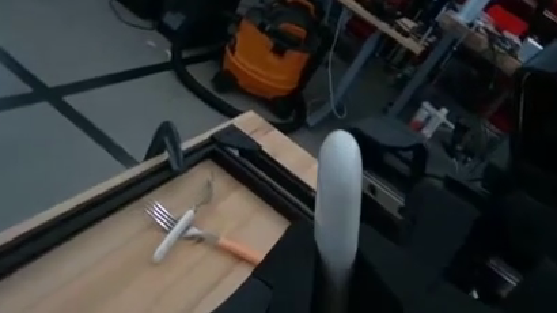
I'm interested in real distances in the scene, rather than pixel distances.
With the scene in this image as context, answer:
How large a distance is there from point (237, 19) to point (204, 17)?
23.3 centimetres

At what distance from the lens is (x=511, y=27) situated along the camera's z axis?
9.067 feet

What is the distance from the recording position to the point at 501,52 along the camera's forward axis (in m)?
2.156

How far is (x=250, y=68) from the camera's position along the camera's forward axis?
8.576ft

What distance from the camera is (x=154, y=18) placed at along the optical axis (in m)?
2.960

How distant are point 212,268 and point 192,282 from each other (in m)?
0.032

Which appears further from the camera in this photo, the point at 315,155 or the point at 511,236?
the point at 315,155

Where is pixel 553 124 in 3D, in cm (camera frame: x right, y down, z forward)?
(8.9, -1.0, 13.8)

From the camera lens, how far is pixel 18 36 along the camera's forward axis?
7.070 ft

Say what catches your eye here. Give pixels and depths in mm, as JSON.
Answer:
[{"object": "utensil", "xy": [333, 270], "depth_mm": 89}]

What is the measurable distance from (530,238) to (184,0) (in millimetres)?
2886

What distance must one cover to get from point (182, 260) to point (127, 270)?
0.061m

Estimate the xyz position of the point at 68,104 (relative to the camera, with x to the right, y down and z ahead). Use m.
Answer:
(-0.907, -0.225, 1.947)

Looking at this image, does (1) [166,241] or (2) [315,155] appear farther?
(2) [315,155]

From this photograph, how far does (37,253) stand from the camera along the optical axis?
1.305ft

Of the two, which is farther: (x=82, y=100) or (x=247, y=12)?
(x=247, y=12)

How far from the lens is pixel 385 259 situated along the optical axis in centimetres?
8.1

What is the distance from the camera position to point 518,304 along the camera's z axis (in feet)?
0.406
